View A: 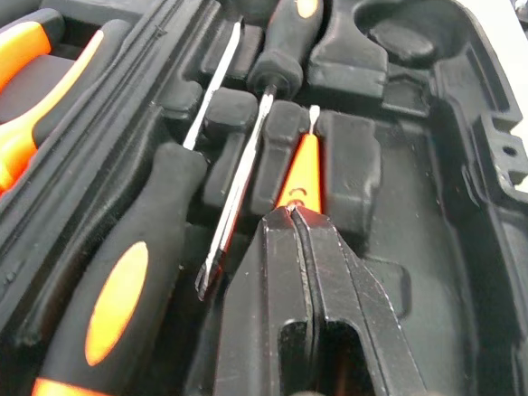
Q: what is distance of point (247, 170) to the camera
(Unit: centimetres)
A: ~12.0 centimeters
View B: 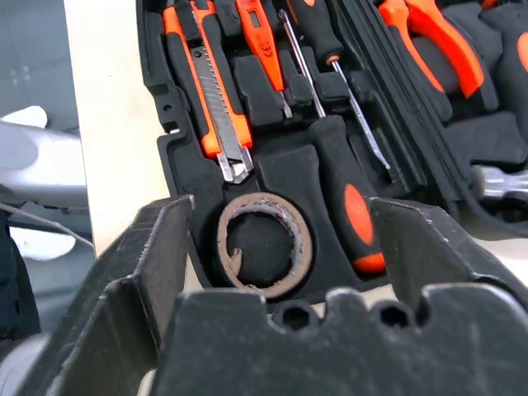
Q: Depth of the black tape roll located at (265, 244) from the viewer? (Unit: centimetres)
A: ~17.4 centimeters
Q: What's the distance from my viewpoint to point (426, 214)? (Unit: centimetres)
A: ~7.6 centimeters
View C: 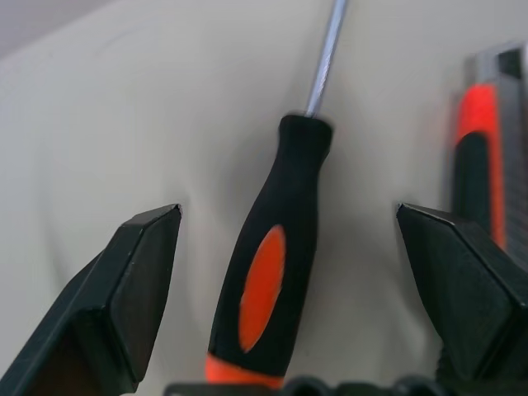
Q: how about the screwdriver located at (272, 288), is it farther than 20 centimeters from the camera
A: no
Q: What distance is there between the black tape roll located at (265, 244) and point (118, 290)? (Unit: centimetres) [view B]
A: ~11.8 centimeters
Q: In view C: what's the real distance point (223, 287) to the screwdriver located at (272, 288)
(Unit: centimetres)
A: ~1.5 centimeters
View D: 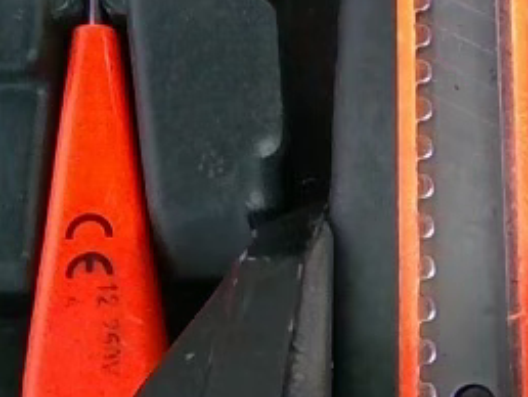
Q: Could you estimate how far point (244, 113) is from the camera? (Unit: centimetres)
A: ~10.6 centimeters
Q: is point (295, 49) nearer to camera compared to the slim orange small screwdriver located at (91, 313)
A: no
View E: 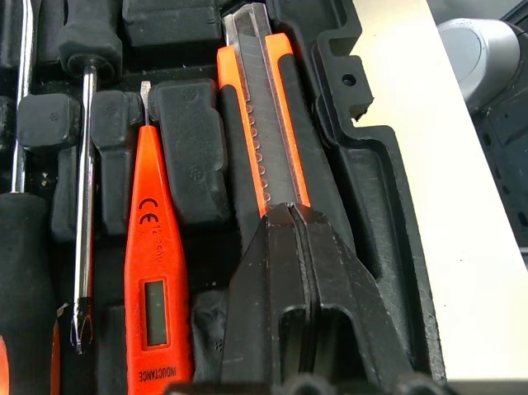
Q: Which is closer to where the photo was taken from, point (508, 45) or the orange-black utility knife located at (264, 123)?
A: the orange-black utility knife located at (264, 123)
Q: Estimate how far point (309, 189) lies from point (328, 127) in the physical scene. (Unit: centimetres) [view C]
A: ~2.2 centimeters
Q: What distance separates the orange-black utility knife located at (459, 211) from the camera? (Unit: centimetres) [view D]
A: ~8.8 centimeters
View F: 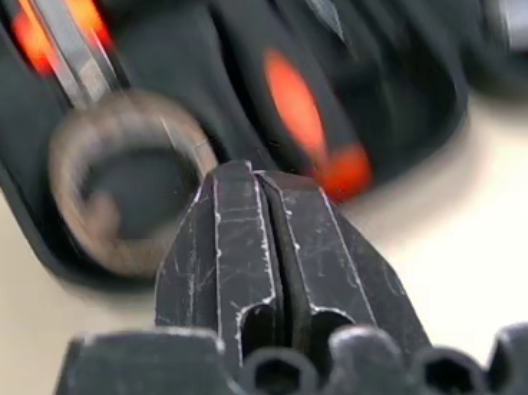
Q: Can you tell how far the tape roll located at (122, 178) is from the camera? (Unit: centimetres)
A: ~17.5 centimeters
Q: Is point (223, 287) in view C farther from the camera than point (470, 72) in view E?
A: no
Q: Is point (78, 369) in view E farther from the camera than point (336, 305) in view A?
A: yes
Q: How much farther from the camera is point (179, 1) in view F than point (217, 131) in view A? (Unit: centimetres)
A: 6.8 centimeters
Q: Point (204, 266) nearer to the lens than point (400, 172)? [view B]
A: yes
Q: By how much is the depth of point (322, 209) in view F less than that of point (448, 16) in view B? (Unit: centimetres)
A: 15.5 centimeters
